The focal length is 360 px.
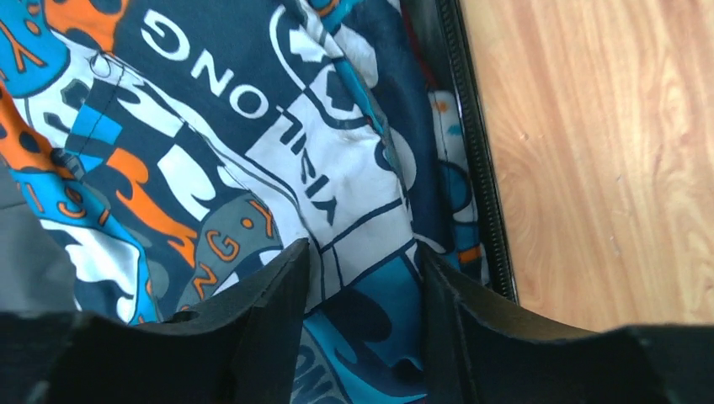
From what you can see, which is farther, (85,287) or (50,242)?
(50,242)

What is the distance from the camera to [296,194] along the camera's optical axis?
14.1cm

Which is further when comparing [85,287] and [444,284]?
[85,287]

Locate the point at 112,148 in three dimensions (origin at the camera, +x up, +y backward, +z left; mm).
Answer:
(29, -182, 127)

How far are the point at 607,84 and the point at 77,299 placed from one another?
33.8cm

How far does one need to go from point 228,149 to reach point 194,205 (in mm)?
47

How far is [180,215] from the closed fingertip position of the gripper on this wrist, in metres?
0.097

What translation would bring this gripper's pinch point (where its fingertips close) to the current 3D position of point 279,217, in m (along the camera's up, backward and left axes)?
(0.012, -0.007, 0.035)

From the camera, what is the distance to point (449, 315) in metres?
0.089

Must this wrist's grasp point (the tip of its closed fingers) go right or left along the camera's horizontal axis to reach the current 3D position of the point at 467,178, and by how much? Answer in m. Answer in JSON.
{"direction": "right", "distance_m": 0.037}

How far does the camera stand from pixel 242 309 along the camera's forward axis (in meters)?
0.078

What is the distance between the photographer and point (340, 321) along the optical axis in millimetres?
133

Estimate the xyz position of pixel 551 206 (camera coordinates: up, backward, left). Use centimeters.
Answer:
(-0.1, -22.2, -11.5)

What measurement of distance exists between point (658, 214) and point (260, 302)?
0.224 m

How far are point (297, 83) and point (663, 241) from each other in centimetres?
22.0

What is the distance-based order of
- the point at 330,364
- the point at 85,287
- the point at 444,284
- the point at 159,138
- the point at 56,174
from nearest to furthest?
1. the point at 444,284
2. the point at 330,364
3. the point at 159,138
4. the point at 56,174
5. the point at 85,287

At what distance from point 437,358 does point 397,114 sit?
8.0 cm

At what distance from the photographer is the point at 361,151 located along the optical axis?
11.9 cm

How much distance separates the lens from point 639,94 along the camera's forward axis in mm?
188

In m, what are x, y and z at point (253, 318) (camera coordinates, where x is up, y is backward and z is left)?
(-0.023, -0.074, 0.023)

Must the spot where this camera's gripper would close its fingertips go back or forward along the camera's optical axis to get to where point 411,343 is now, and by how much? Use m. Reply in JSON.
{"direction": "back", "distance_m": 0.022}

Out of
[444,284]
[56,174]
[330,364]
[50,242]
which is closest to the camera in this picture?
[444,284]

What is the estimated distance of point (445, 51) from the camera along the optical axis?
11.8 cm

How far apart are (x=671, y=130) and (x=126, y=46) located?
250mm

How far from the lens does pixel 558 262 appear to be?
9.10 inches

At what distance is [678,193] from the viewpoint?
0.642 feet
